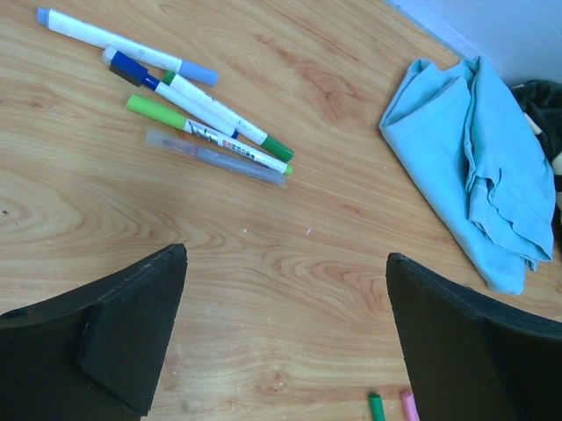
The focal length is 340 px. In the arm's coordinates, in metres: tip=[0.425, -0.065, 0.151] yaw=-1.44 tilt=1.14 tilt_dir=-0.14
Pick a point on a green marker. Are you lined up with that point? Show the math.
Green marker: at (182, 85)
Spot straight below the gripper: (197, 264)
Gap right in the image ~ -0.028 m
Gap up in the image ~ 0.135 m
Image right, in the arm's axes = (cos(yaw), sin(yaw)) = (cos(-1.44), sin(-1.44)) = (0.130, -0.991)
Image up, in the arm's axes = (-sin(yaw), cos(yaw)) = (0.991, 0.130)
Move = gap right * image right + gap up * image up = -0.028 * (0.130, -0.991) + 0.135 * (0.991, 0.130) = (0.130, 0.045) m
Goal = tip + move = (0.425, -0.065) + (0.130, 0.045) = (0.555, -0.020) m
Length of the move = sqrt(0.130**2 + 0.045**2) = 0.138 m
Lined up (within 0.02 m)? 0.138 >= 0.02, so no
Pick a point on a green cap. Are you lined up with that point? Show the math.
Green cap: at (139, 104)
Spot straight below the gripper: (197, 264)
Gap right in the image ~ -0.055 m
Gap up in the image ~ 0.111 m
Image right, in the arm's axes = (cos(yaw), sin(yaw)) = (cos(-1.44), sin(-1.44)) = (0.130, -0.991)
Image up, in the arm's axes = (-sin(yaw), cos(yaw)) = (0.991, 0.130)
Move = gap right * image right + gap up * image up = -0.055 * (0.130, -0.991) + 0.111 * (0.991, 0.130) = (0.103, 0.069) m
Goal = tip + move = (0.425, -0.065) + (0.103, 0.069) = (0.528, 0.004) m
Length of the move = sqrt(0.103**2 + 0.069**2) = 0.124 m
Lined up (within 0.02 m)? 0.124 >= 0.02, so no
